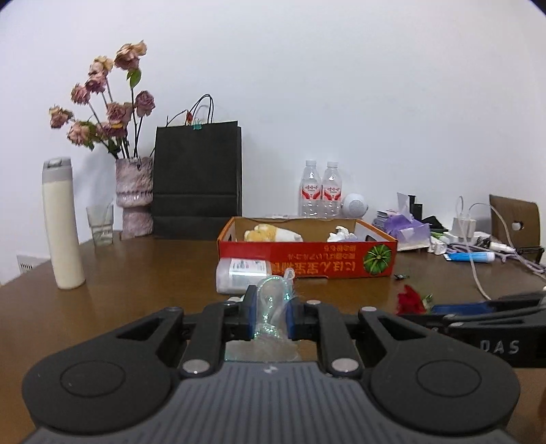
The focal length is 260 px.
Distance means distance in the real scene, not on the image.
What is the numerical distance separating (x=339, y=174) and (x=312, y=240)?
243mm

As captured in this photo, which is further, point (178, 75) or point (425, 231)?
point (178, 75)

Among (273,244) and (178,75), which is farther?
(178,75)

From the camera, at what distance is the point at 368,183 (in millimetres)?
800

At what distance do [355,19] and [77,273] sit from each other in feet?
3.670

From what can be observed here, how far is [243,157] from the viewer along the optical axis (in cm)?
77.9

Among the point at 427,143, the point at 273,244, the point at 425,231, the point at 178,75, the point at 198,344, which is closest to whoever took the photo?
the point at 198,344

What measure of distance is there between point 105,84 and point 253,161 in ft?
1.689

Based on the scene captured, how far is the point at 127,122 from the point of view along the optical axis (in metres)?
0.574

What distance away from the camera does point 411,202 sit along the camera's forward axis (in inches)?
31.08

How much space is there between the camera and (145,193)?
69.0 centimetres

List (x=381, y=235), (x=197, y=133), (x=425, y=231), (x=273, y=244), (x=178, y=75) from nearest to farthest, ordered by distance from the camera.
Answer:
(x=273, y=244) < (x=381, y=235) < (x=425, y=231) < (x=197, y=133) < (x=178, y=75)

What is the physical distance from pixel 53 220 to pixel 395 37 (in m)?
1.156

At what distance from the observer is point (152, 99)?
0.576 meters

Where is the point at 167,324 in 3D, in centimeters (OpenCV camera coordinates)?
(-3.7, 3.3, 8.0)

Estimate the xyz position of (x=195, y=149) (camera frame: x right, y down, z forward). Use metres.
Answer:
(-0.214, -0.222, 0.664)

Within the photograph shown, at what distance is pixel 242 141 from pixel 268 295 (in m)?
0.713

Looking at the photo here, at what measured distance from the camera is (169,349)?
7.3cm

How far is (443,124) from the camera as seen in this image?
0.750 m

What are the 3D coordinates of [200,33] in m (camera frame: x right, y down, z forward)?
(-0.251, -0.684, 0.674)

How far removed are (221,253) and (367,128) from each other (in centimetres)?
64.3

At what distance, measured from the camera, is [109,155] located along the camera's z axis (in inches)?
30.06

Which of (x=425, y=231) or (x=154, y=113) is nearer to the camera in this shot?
(x=425, y=231)
